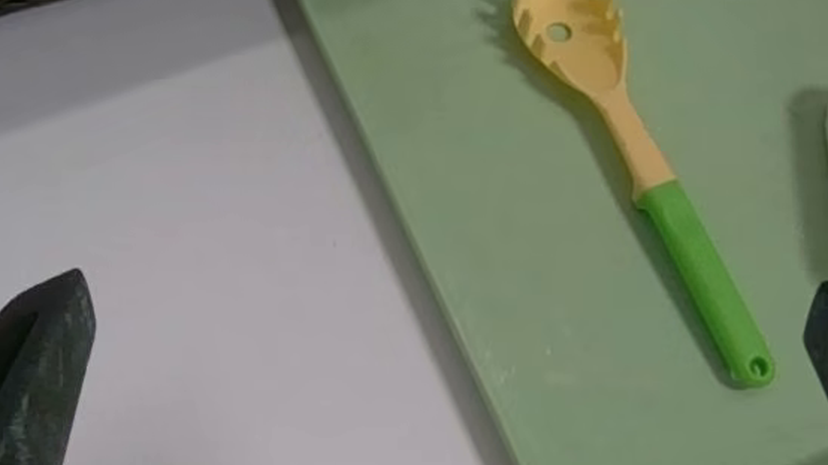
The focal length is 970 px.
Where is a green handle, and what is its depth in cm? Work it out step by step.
Pixel: (668, 208)
Opposite edges: (656, 187), (763, 386)
Apparent size = √((763 - 656)² + (386 - 187)²) = 226 px
True size ≈ 7.5 cm
Distance from the camera = focal length · true size / apparent size = 970 · 7.5 / 226 = 32.2 cm
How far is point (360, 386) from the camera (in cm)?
31.8
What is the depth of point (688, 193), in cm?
34.5
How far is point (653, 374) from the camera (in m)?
0.32
